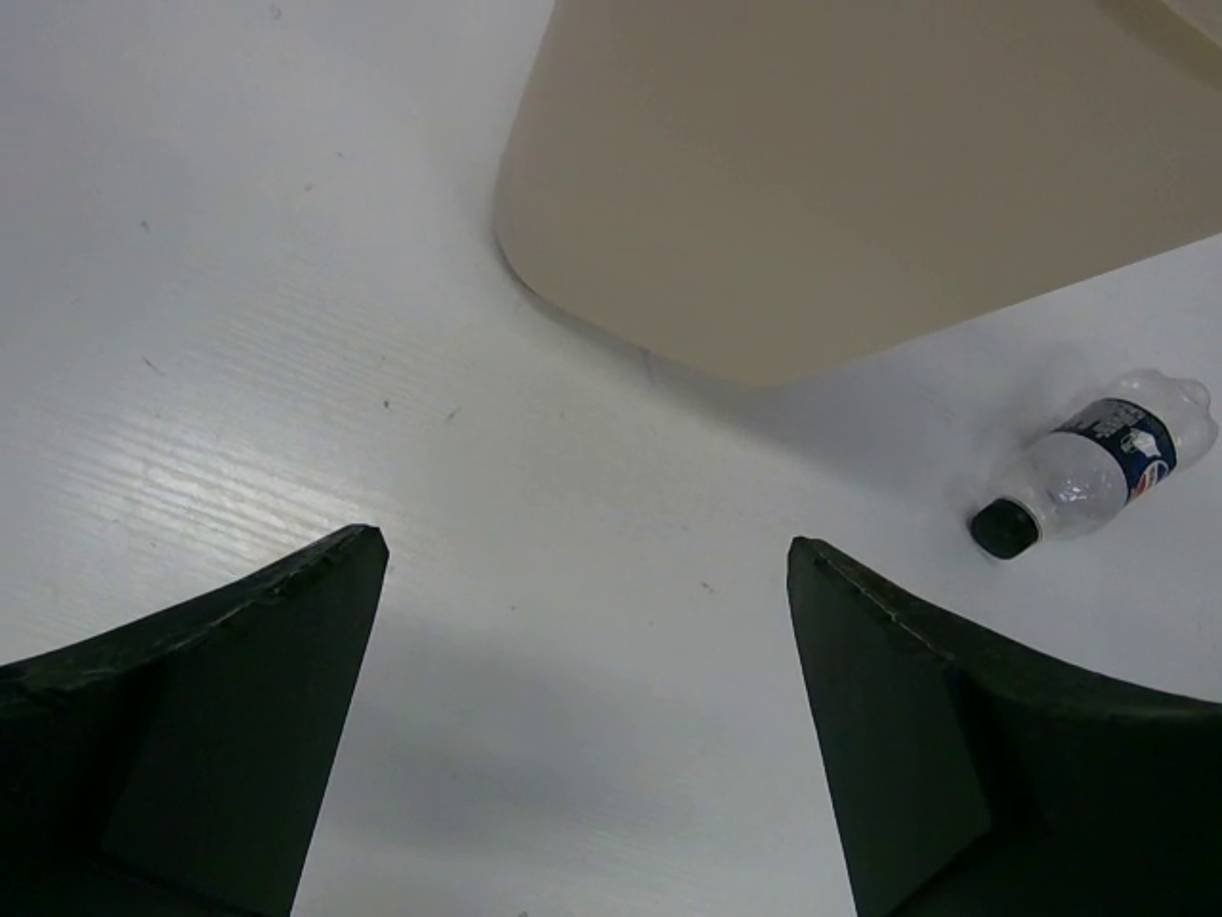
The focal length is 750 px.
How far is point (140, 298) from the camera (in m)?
0.288
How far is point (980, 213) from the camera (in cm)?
20.2
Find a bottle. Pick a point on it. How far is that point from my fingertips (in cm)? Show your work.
Where the fingertips would meet: pixel (580, 549), depth ≈ 14.9 cm
Bottle: pixel (1152, 428), depth ≈ 40.5 cm
Ahead = object depth - fingertip depth = 40.5 - 14.9 = 25.6 cm
Right of the fingertips ≈ 30.1 cm
Down from the fingertips ≈ -3.7 cm
Total distance = √(ahead² + right² + down²) = √(25.6² + 30.1² + (-3.7)²) = 39.7 cm
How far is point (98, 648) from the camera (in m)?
0.086
